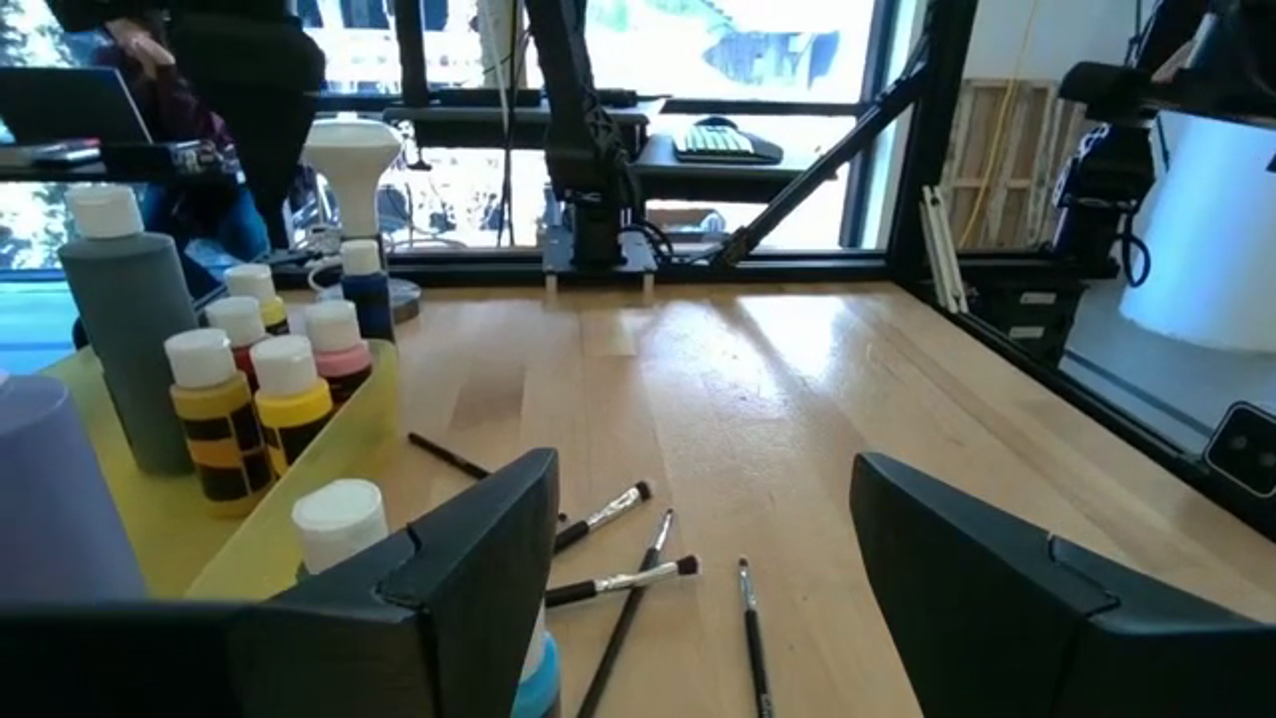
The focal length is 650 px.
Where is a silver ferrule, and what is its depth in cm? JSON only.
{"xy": [631, 497], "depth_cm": 37.2}
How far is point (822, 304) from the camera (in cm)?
69.7
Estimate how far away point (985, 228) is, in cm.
349.1
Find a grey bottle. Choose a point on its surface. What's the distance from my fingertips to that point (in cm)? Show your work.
Where the fingertips would meet: pixel (703, 478), depth ≈ 11.0 cm
Grey bottle: pixel (122, 268), depth ≈ 33.1 cm
Forward = object depth - fingertip depth = 33.1 - 11.0 = 22.1 cm
Right of the fingertips ≈ -28.1 cm
Down from the fingertips ≈ -7.0 cm
Distance = √(forward² + right² + down²) = √(22.1² + (-28.1)² + (-7.0)²) = 36.4 cm
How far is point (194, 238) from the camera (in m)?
2.248
